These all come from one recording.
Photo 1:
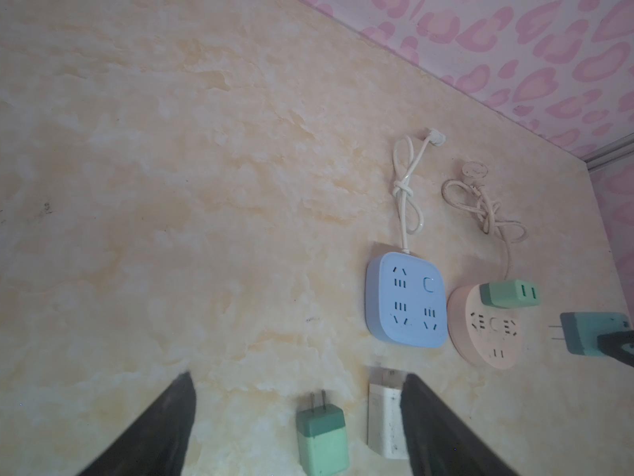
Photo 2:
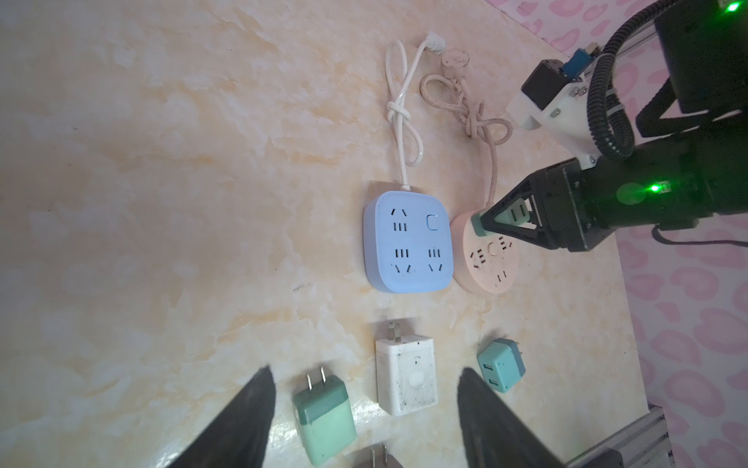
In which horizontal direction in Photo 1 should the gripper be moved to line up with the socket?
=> right
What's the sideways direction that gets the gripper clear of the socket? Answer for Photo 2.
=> left
